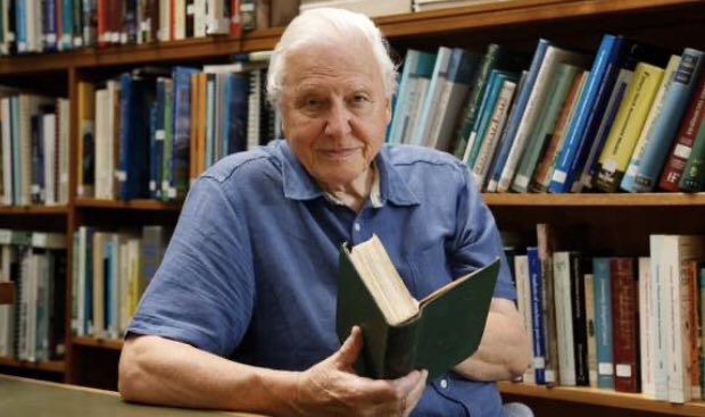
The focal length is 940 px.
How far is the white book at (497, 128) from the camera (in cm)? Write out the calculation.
Opposite edges: (512, 81), (477, 184)
True size ≈ 22.7 cm
Size in pixels = √((512 - 477)² + (184 - 81)²) = 109 px
Depth = focal length · true size / size in pixels = 940 · 22.7 / 109 = 195.8 cm
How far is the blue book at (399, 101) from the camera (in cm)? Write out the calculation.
Opposite edges: (413, 49), (394, 142)
True size ≈ 20.8 cm
Size in pixels = √((413 - 394)² + (142 - 49)²) = 95 px
Depth = focal length · true size / size in pixels = 940 · 20.8 / 95 = 205.8 cm
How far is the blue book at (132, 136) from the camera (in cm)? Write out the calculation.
Opposite edges: (132, 74), (132, 199)
True size ≈ 33.2 cm
Size in pixels = 199 - 74 = 125 px
Depth = focal length · true size / size in pixels = 940 · 33.2 / 125 = 249.7 cm
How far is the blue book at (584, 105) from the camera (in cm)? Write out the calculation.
Opposite edges: (615, 36), (557, 192)
True size ≈ 32.7 cm
Size in pixels = √((615 - 557)² + (192 - 36)²) = 166 px
Depth = focal length · true size / size in pixels = 940 · 32.7 / 166 = 185.2 cm
